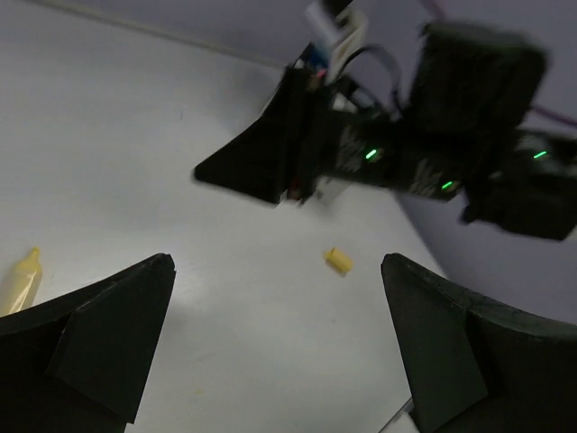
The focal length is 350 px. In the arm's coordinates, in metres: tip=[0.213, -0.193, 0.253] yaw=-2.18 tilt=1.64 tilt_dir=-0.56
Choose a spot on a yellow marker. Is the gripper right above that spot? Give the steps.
Yellow marker: pixel (19, 288)
Where the gripper would land: (124, 404)
Gap right in the picture ≈ -0.108 m
Gap up in the picture ≈ 0.066 m
Picture right, in the arm's axes = (cos(yaw), sin(yaw)) = (cos(-2.18), sin(-2.18)) = (-0.572, -0.820)
Picture up, in the arm's axes = (-sin(yaw), cos(yaw)) = (0.820, -0.572)
Move = gap right × picture right + gap up × picture up = -0.108 × (-0.572, -0.820) + 0.066 × (0.820, -0.572) = (0.116, 0.051) m
Target = tip + move = (0.213, -0.193) + (0.116, 0.051) = (0.329, -0.142) m
Length of the move = √(0.116² + 0.051²) = 0.127 m
Lined up (within 0.02 m)? 0.127 ≥ 0.02, so no
